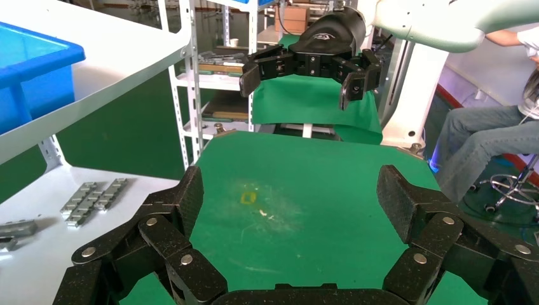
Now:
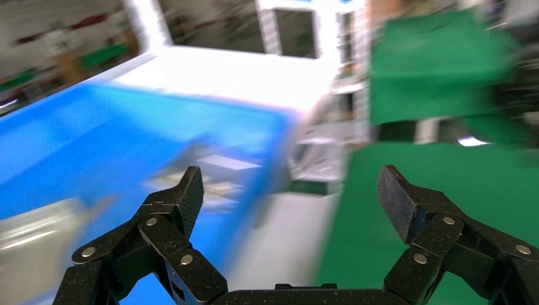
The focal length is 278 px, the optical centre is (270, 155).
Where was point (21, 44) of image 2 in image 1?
out of view
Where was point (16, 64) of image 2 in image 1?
out of view
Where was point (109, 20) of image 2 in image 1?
out of view
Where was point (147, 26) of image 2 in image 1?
out of view
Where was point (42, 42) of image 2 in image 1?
out of view
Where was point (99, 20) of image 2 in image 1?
out of view
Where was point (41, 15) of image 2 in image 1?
out of view
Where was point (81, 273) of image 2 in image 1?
on the gripper
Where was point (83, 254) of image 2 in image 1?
on the gripper
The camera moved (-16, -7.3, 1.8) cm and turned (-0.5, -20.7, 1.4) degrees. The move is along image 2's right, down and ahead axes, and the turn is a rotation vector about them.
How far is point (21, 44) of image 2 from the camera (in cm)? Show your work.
Same point in image 1: out of view, so can't triangulate
Depth by eye ≈ 360.3 cm
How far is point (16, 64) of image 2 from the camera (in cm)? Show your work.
Same point in image 1: out of view, so can't triangulate
Depth by eye ≈ 357.8 cm
